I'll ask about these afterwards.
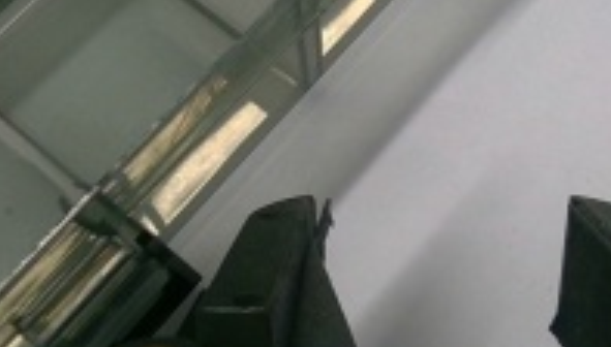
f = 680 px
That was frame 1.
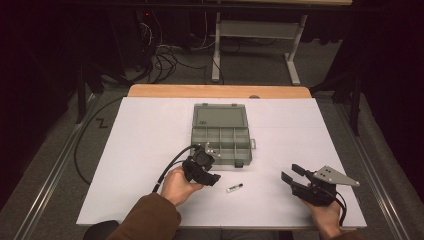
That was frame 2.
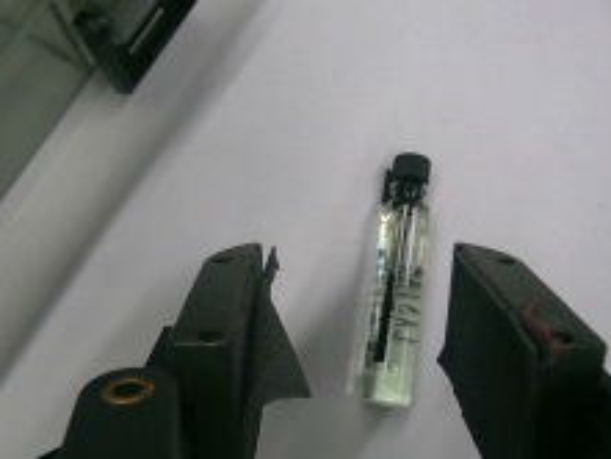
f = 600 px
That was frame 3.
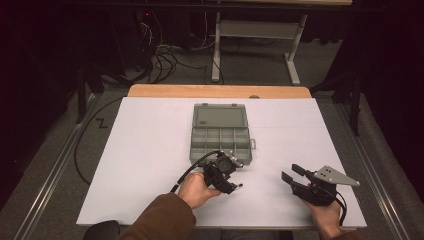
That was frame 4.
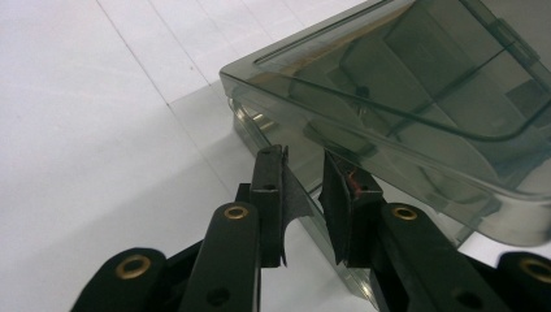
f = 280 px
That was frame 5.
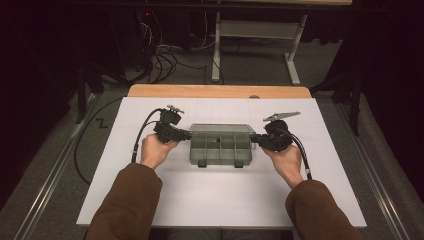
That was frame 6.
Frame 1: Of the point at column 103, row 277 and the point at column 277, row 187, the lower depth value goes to the point at column 103, row 277.
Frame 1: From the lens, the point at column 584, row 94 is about 5.8 in away.
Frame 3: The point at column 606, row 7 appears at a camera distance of 5.8 in.
